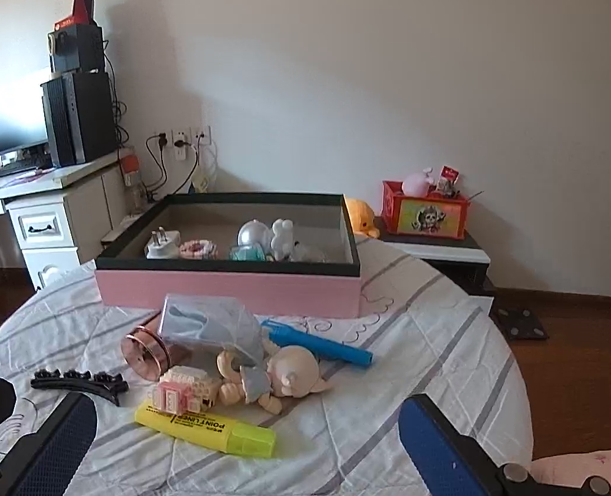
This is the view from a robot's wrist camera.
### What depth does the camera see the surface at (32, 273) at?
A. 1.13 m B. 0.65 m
A

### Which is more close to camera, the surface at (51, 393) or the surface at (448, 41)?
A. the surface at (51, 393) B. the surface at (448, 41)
A

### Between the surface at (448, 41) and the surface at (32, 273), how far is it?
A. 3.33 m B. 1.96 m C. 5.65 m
B

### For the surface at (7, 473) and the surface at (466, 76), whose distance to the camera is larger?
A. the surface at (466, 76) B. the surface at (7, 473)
A

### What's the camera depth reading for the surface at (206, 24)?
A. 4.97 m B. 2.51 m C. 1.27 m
C

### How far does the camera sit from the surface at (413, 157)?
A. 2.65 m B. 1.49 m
B

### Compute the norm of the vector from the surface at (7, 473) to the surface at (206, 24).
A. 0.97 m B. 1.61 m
B

